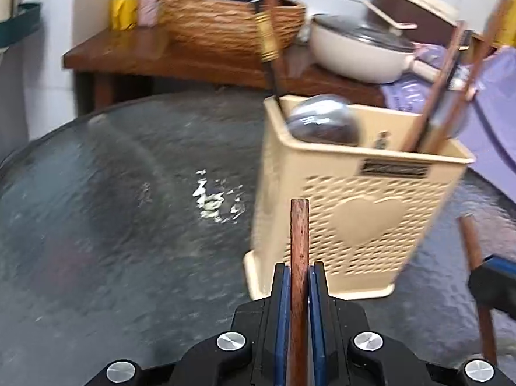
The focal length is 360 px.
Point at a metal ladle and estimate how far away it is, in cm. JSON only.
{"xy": [322, 127], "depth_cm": 20.6}
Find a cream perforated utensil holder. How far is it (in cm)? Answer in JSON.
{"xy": [360, 214], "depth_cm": 24.2}
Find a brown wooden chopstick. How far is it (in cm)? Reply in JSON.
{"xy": [299, 237], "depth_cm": 12.5}
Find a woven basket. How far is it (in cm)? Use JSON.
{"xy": [232, 22], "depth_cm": 72.8}
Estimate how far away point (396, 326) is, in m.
0.29
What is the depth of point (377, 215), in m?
0.25
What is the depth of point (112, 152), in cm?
41.0
